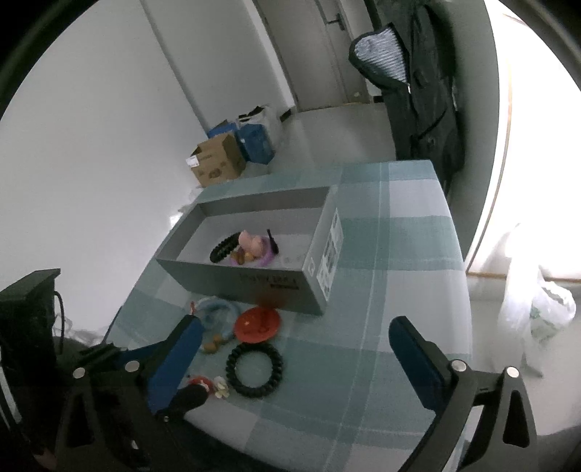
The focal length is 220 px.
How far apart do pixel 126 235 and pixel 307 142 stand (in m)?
1.335

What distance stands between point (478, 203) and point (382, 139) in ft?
3.801

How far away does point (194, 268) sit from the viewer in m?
0.189

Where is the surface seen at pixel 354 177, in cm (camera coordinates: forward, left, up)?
(30.4, -8.4, 10.7)

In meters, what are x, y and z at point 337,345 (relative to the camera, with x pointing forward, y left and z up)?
(0.161, -0.032, -0.072)

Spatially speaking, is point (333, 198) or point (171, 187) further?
point (171, 187)

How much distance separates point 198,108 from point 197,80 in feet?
0.740

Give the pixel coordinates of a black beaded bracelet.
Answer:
(222, 248)

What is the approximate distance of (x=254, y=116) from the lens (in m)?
1.288

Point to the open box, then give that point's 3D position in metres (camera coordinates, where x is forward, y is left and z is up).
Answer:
(254, 287), at (0.176, 0.033, -0.028)

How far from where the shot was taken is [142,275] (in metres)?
0.312

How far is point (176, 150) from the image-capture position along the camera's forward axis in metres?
1.047

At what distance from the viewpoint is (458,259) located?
0.166 meters

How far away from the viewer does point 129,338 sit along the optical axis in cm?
22.7

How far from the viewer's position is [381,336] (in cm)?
15.3

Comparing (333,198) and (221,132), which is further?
(221,132)

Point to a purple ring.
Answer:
[267,259]

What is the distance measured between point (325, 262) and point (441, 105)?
407mm

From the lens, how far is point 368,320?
0.544ft

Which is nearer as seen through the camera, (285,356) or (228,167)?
(285,356)
